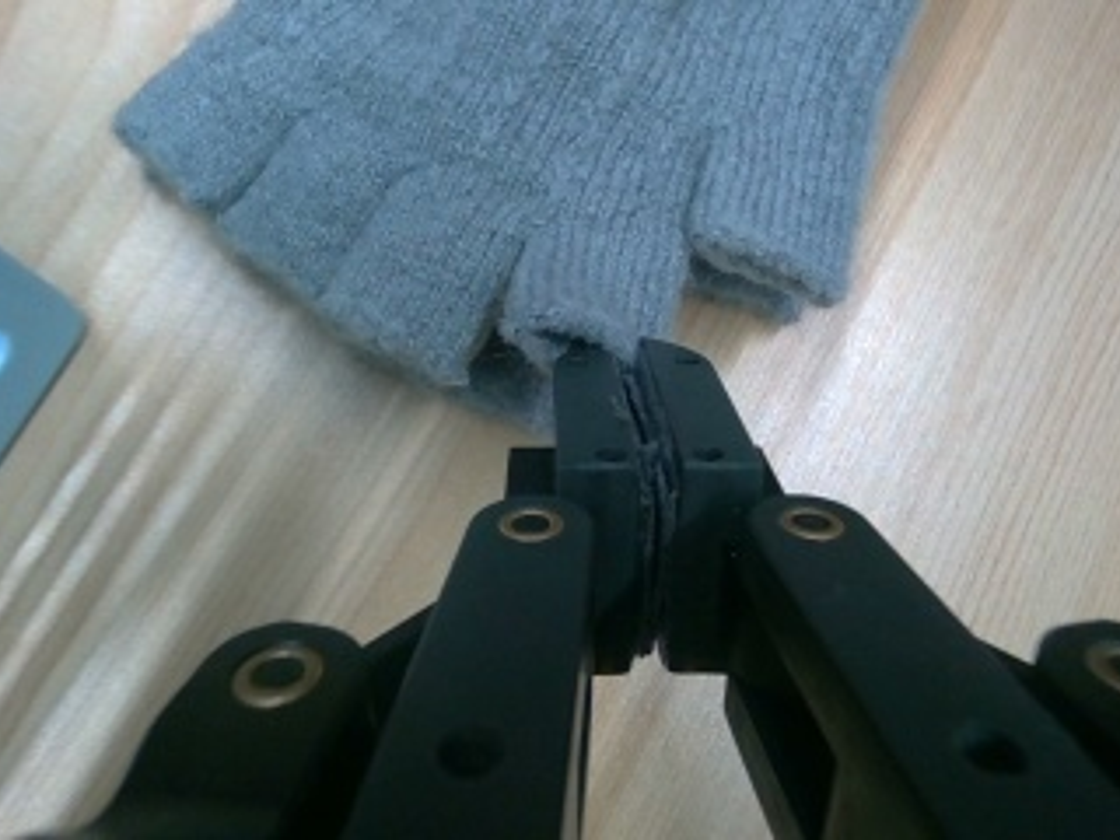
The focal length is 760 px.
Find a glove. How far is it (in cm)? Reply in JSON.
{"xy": [484, 166], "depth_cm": 12.6}
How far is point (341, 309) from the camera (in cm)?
12.8
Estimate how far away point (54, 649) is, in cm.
12.2
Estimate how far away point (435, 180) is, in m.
0.124
